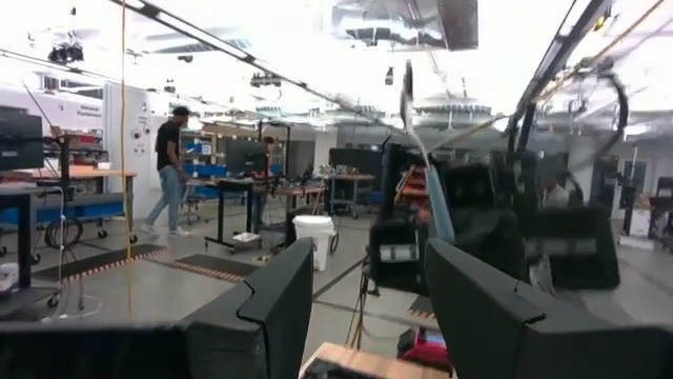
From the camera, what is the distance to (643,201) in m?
4.53

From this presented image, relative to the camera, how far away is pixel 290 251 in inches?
3.70

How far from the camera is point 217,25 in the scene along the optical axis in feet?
12.43

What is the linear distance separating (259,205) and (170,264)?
148.0 centimetres

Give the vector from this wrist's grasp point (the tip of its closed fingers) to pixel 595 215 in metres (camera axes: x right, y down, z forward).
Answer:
(0.165, -0.004, 0.121)

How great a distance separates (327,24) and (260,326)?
424.1 centimetres

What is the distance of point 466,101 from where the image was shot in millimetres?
5232

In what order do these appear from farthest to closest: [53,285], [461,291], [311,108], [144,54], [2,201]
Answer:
[311,108] > [144,54] > [53,285] > [2,201] > [461,291]

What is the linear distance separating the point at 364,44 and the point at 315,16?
2.497 feet

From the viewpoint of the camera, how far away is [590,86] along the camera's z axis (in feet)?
14.87

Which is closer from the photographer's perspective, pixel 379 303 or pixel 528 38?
pixel 379 303

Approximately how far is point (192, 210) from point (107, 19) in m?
3.05

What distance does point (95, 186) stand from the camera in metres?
4.27

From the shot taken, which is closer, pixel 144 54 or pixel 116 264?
pixel 116 264

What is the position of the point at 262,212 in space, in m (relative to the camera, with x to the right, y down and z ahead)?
(-1.143, 0.288, 5.049)

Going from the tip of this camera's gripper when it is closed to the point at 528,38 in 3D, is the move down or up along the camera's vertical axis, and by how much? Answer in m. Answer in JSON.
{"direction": "up", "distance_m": 1.665}

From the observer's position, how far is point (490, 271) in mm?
81

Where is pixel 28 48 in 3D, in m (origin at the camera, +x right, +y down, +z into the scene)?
(-3.879, -1.792, 4.213)

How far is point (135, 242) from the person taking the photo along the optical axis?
4590 mm

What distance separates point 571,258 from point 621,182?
227.63 inches

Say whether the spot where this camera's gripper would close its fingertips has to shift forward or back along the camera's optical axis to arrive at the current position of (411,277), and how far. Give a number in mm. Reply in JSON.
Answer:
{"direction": "forward", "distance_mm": 193}

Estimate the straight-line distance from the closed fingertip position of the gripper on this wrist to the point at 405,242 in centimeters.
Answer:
20.6

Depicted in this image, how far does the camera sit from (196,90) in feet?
18.69

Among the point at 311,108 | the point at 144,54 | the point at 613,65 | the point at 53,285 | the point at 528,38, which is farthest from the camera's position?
the point at 311,108

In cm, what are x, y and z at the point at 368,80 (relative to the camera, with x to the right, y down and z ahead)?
(44.8, -172.9, 525.1)

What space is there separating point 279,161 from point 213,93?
1578 mm

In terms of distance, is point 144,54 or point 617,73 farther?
point 144,54
